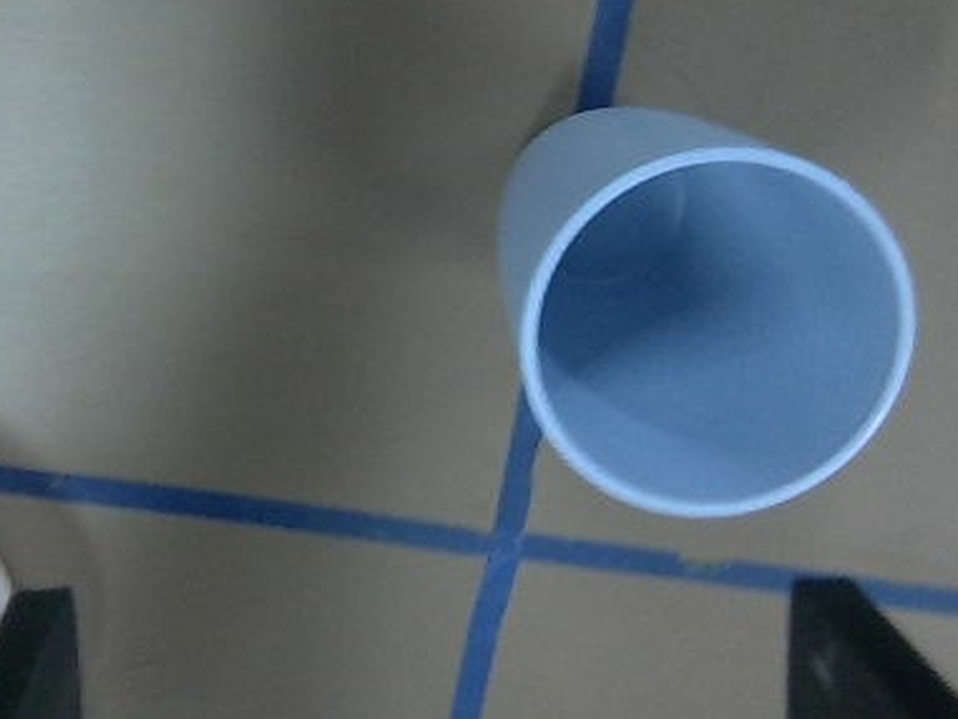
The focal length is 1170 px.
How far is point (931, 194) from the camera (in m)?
0.331
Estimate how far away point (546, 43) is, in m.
0.321
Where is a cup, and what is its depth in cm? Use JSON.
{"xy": [710, 297], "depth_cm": 30.3}
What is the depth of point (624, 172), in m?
0.227
